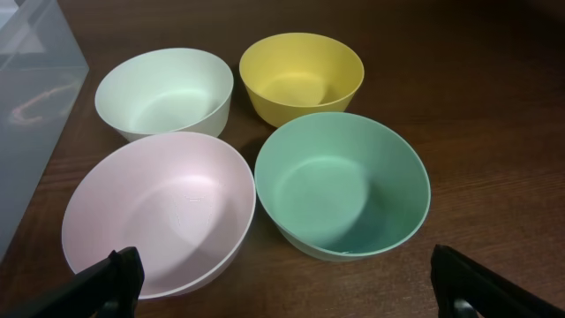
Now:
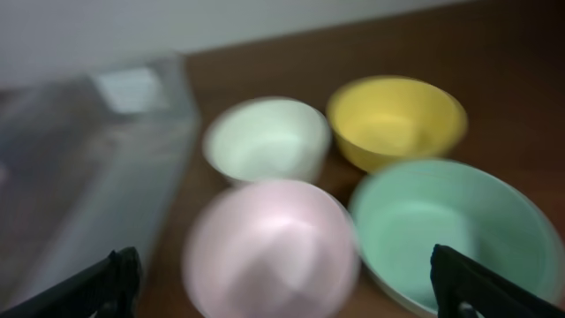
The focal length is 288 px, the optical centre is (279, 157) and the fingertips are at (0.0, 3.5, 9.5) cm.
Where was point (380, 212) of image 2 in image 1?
[286, 165]
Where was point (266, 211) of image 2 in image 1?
[165, 167]
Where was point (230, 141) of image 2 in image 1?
[125, 92]
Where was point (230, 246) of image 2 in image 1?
[125, 207]
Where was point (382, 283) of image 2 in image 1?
[285, 232]
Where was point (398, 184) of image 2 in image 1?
[303, 136]
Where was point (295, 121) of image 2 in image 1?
[202, 73]
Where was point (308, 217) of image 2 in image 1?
[212, 173]
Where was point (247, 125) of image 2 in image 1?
[146, 75]
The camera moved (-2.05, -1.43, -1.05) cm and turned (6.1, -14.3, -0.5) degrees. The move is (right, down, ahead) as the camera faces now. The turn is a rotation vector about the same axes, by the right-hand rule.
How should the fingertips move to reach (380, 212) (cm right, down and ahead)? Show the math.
Same point in image 1: (286, 165)
Lens distortion: small
Without the rotation = (286, 165) rotated by (-6.1, 14.3, 0.5) degrees = (360, 197)
Parallax in x = 360 − 380 = -20 px
Pixels from centre = 360 − 279 = 81 px
Depth = (focal length × move right − pixels from centre × move ahead) ÷ parallax = (288 × (-2.05) − 81 × (-1.05)) ÷ (-20) = (-590.4 − (-85.05)) ÷ (-20) = -505.35 ÷ (-20) = 25.3 cm
Right of the camera = (x − centre x) × depth ÷ focal length = (380 − 279) × 25.3 ÷ 288 = 8.9 cm
Down from the camera = (y − centre y) × depth ÷ focal length = (212 − 157) × 25.3 ÷ 288 = 4.8 cm
From the fingertips = (right, down, depth) − fingertips = (8.9, 4.8, 25.3) − (0.0, 3.5, 9.5) = (8.9, 1.3, 15.8) cm
Between the fingers? no
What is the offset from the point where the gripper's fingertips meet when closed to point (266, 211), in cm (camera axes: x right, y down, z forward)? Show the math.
Same point in image 1: (165, 167)
Lens distortion: small
Without the rotation = (165, 167) rotated by (-6.1, 14.3, 0.5) degrees = (241, 196)
Parallax in x = 241 − 266 = -25 px
Pixels from centre = 241 − 279 = -38 px
Depth = (focal length × move right − pixels from centre × move ahead) ÷ parallax = (288 × (-2.05) − (-38) × (-1.05)) ÷ (-25) = (-590.4 − 39.9) ÷ (-25) = -630.3 ÷ (-25) = 25.2 cm
Right of the camera = (x − centre x) × depth ÷ focal length = (266 − 279) × 25.2 ÷ 288 = -1.1 cm
Down from the camera = (y − centre y) × depth ÷ focal length = (211 − 157) × 25.2 ÷ 288 = 4.7 cm
From the fingertips = (right, down, depth) − fingertips = (-1.1, 4.7, 25.2) − (0.0, 3.5, 9.5) = (-1.1, 1.2, 15.7) cm
Between the fingers? no
